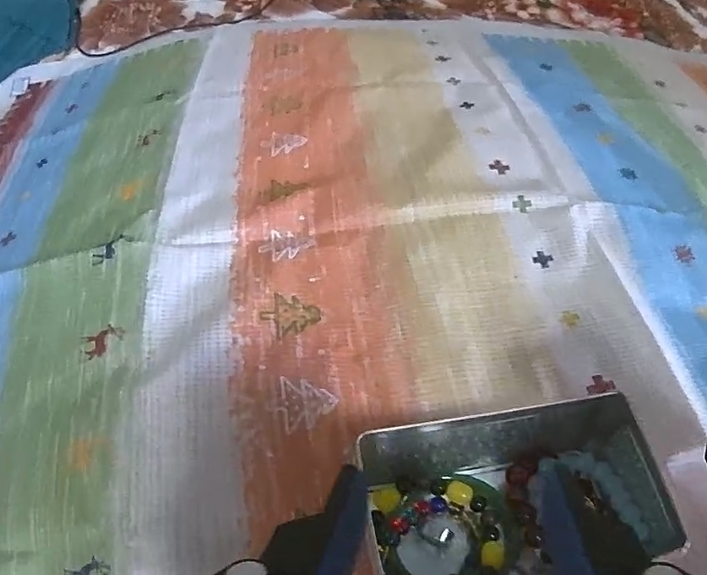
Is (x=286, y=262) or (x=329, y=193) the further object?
(x=329, y=193)

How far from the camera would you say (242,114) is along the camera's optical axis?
0.50m

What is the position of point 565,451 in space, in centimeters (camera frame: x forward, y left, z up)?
(26.3, -11.8, -9.2)

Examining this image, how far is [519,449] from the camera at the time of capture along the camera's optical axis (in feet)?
0.83

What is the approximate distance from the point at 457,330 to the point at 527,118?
28.7 centimetres

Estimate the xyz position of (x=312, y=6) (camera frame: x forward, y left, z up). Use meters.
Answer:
(0.703, 0.078, 0.423)

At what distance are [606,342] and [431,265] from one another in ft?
0.44

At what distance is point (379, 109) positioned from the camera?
507 mm

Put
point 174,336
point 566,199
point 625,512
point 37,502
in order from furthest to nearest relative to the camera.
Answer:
point 566,199 → point 174,336 → point 37,502 → point 625,512

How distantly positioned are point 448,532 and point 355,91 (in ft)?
1.46

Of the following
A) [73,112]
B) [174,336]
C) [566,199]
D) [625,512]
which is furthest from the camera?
[73,112]

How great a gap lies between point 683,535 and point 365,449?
15.2 centimetres

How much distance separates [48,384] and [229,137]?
0.28m

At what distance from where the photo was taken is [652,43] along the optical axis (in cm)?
71.2

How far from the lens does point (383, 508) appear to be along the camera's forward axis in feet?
0.82

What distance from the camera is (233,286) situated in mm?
359

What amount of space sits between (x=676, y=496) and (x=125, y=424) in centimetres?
33.1

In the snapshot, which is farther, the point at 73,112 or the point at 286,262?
the point at 73,112

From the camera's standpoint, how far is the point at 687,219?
1.348 feet

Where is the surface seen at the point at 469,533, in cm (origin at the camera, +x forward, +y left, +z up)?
(24.2, -5.7, -12.6)

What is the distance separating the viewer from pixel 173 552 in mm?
235

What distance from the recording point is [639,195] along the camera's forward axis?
1.411 ft
